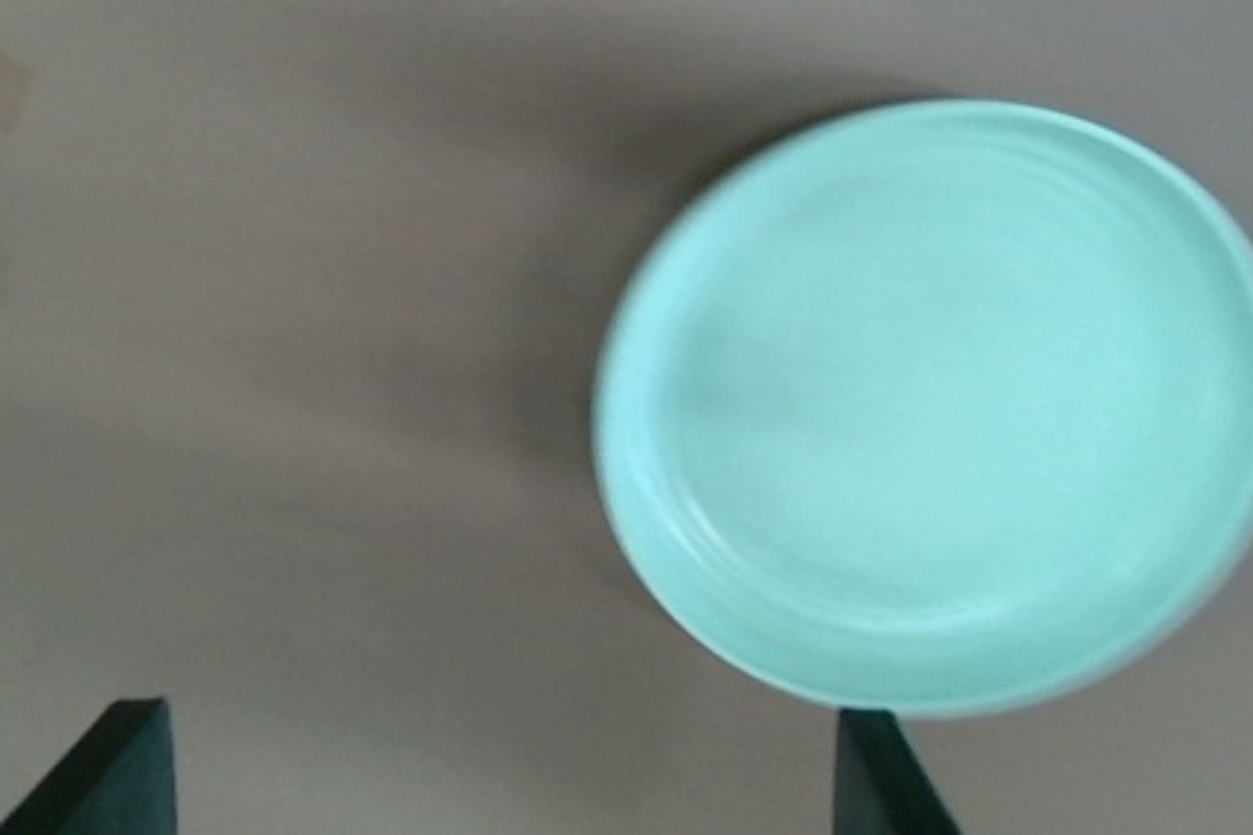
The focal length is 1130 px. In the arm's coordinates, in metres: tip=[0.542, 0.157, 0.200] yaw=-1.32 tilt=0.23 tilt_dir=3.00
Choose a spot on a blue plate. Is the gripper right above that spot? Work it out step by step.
Blue plate: pixel (946, 388)
Going straight down, the gripper lands at: (603, 307)
Gap right in the image ≈ 0.107 m
Gap up in the image ≈ -0.023 m
Image right, in the arm's axes = (cos(yaw), sin(yaw)) = (cos(-1.32), sin(-1.32)) = (0.248, -0.969)
Image up, in the arm's axes = (-sin(yaw), cos(yaw)) = (0.969, 0.248)
Move = gap right * image right + gap up * image up = 0.107 * (0.248, -0.969) + (-0.023) * (0.969, 0.248) = (0.004, -0.109) m
Target = tip + move = (0.542, 0.157) + (0.004, -0.109) = (0.546, 0.048) m
Length of the move = sqrt(0.004^2 + (-0.109)^2) = 0.109 m
Lined up (within 0.02 m)? 0.109 >= 0.02, so no
